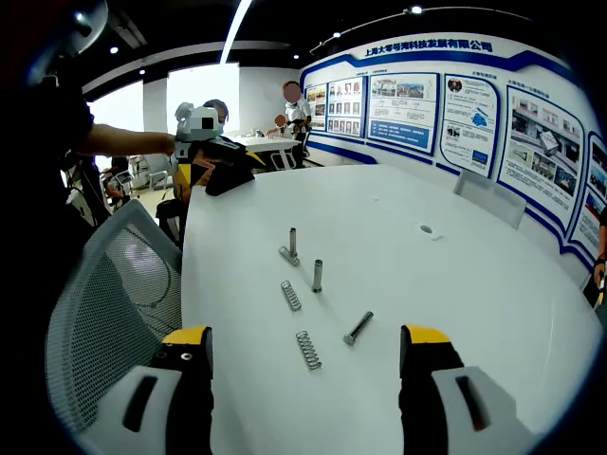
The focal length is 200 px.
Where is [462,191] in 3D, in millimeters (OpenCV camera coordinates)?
(834, -236, 819)

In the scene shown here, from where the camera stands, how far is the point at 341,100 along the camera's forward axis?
9.595 ft

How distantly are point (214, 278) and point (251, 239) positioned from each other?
5.25 inches

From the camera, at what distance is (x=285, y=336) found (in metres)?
0.237

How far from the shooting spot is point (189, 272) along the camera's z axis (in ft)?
1.077

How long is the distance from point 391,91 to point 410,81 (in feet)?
1.147

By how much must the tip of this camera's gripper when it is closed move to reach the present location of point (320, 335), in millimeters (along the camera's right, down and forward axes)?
(13, 71, 116)

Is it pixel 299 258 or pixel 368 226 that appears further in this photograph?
pixel 368 226

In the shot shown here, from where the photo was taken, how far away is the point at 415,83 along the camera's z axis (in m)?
1.630

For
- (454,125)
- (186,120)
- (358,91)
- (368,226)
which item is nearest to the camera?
(186,120)

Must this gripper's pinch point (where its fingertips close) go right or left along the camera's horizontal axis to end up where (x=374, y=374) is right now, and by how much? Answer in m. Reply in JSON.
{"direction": "right", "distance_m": 0.077}

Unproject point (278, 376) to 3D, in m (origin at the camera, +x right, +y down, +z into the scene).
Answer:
(-0.033, 0.164, 0.188)

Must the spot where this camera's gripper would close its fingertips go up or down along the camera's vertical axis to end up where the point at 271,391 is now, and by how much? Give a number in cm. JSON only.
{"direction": "down", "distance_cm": 11.4}

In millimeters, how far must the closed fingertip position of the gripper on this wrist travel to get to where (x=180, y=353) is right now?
86

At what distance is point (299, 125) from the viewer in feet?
8.113

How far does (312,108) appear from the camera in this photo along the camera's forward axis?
3.789 meters

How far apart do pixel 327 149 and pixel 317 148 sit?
0.430 metres

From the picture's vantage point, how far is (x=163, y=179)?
200.3 cm

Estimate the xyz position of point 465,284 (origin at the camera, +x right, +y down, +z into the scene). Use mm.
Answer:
(323, 102, 305)

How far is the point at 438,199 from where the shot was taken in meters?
0.720

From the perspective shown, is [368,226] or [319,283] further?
[368,226]

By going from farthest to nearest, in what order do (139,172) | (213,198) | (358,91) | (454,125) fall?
(139,172) → (358,91) → (454,125) → (213,198)

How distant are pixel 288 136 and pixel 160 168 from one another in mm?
1798

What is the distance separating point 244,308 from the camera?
27.3 centimetres

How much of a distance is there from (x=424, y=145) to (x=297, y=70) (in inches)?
150.56

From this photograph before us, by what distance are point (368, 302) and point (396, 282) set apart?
7.9 centimetres

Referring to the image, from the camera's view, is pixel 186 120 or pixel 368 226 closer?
pixel 186 120
